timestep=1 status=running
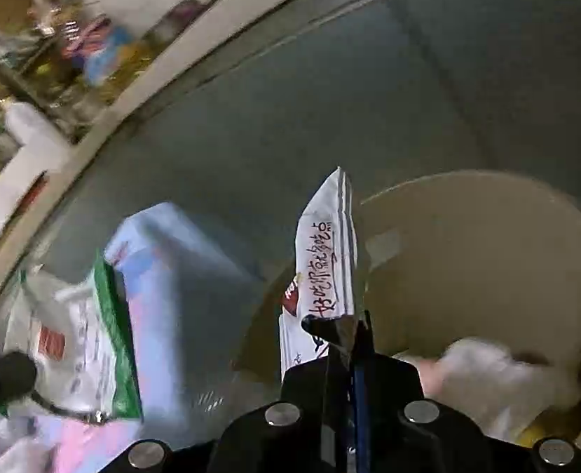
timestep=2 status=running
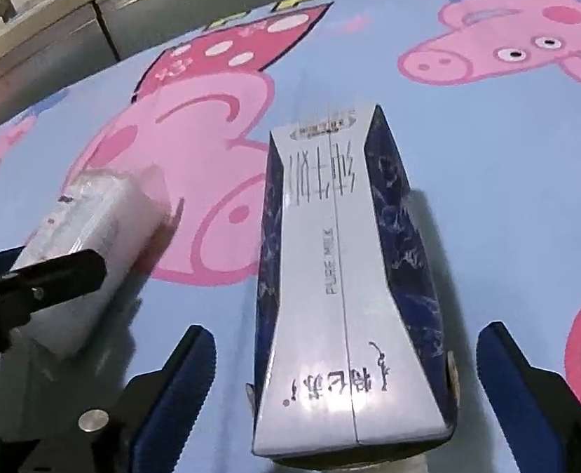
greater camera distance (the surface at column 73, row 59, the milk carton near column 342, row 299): The surface at column 73, row 59
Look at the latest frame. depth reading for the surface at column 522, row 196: 0.16 m
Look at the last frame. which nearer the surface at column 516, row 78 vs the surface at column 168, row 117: The surface at column 516, row 78
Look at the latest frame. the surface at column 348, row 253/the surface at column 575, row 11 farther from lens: The surface at column 575, row 11
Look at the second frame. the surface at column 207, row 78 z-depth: 0.34 m
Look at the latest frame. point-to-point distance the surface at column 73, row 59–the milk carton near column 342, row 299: 0.85 m
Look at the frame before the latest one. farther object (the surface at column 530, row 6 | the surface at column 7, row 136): The surface at column 7, row 136
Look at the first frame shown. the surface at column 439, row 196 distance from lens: 0.25 m
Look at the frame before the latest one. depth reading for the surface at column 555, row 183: 0.38 m
